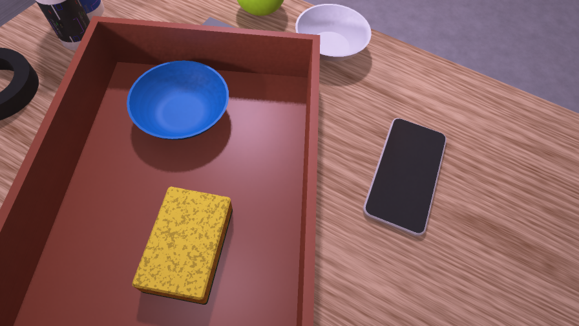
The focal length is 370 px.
The phone at (406, 177) is how far from the camera? Report lengths in m. Number only.
0.468
how far the bowl at (178, 99) from the sponge at (185, 246)
Report lengths in m. Number only.
0.220
What's the z-distance of the sponge at (185, 246) from the camera? Report lengths in m. Number only.
0.381
